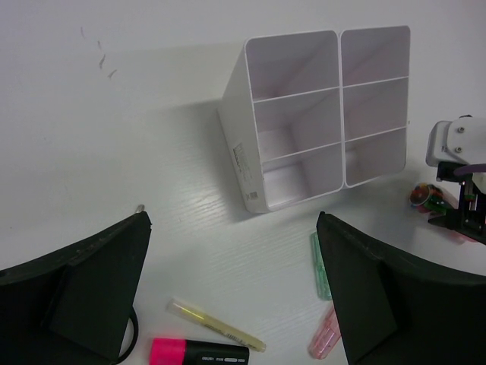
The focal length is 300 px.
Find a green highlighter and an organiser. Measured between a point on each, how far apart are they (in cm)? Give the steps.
Green highlighter: at (317, 268), depth ~ 37.3 cm
Organiser: at (313, 108), depth ~ 33.4 cm
Gap across the image ~ 19.1 cm
Depth gap = 37.3 - 33.4 = 3.9 cm
Total distance = sqrt(gap across the image**2 + depth gap**2) = sqrt(19.1**2 + 3.9**2) = 19.5 cm
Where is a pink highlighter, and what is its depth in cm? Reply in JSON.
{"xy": [326, 338], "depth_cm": 35.7}
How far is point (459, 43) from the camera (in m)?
0.535
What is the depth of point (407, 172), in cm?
44.7
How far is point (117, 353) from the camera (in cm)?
11.3
